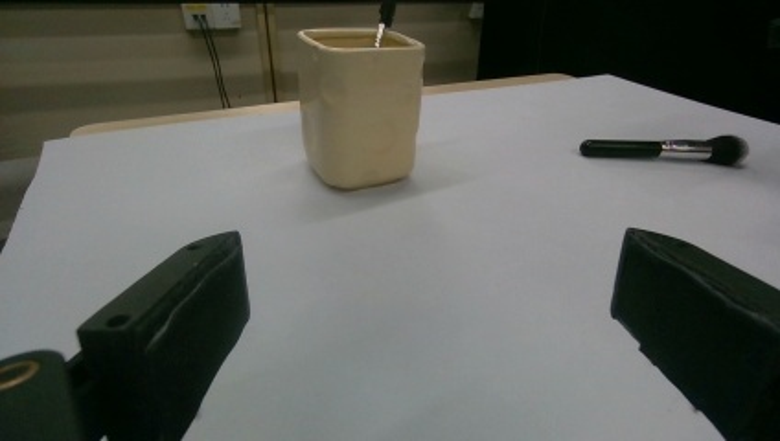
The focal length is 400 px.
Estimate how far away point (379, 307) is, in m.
0.223
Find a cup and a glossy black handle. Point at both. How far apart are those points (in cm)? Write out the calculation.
Cup: pixel (359, 78), depth ~ 27.0 cm
Glossy black handle: pixel (595, 147), depth ~ 40.0 cm
Difference in the image plane ~ 22.8 cm
Depth difference = 40.0 - 27.0 = 13.0 cm
Total distance = sqrt(difference in the image plane**2 + depth difference**2) = sqrt(22.8**2 + 13.0**2) = 26.2 cm
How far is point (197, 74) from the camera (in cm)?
132.6
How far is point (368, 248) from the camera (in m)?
0.265
